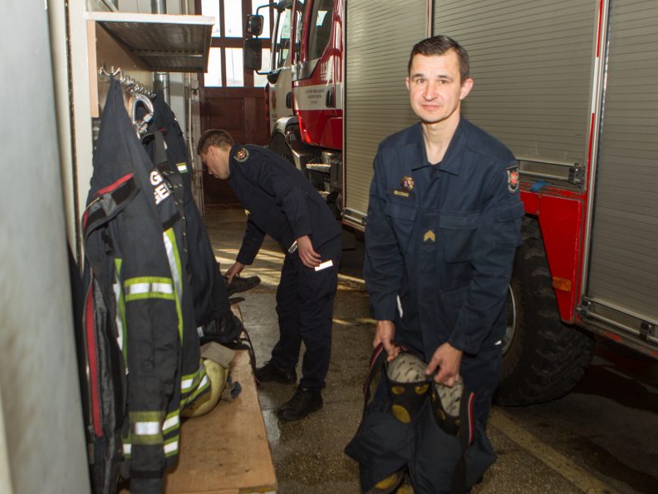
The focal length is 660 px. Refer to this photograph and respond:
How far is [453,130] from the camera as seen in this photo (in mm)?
2583

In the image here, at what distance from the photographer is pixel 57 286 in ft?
4.99

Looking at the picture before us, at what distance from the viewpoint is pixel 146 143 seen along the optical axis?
270cm

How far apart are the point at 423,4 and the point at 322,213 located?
162 cm

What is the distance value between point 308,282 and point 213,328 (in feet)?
3.24

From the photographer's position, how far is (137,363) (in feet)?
6.30

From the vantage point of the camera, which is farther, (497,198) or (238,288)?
(238,288)

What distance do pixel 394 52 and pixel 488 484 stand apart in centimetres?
317

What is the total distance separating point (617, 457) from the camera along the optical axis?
3557mm

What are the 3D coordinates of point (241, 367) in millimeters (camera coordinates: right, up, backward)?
(-442, -605, -3330)

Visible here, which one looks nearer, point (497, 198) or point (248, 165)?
point (497, 198)

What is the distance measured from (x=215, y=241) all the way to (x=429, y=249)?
732cm

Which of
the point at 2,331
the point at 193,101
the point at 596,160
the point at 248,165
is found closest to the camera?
the point at 2,331

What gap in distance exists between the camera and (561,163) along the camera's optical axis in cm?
344

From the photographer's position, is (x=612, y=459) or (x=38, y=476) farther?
(x=612, y=459)

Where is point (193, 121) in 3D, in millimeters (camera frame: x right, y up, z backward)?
(-1774, 1642, -8668)

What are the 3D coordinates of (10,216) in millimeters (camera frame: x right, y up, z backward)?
(-607, 58, -1253)

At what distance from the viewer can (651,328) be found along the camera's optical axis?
305 cm

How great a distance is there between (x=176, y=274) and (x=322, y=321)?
2026 millimetres

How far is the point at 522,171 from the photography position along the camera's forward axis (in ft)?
12.2

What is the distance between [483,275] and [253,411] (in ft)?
3.80

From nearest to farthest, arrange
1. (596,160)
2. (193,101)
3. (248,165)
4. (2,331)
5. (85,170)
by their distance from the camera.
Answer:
(2,331), (85,170), (596,160), (248,165), (193,101)

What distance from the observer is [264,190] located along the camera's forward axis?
4054 mm
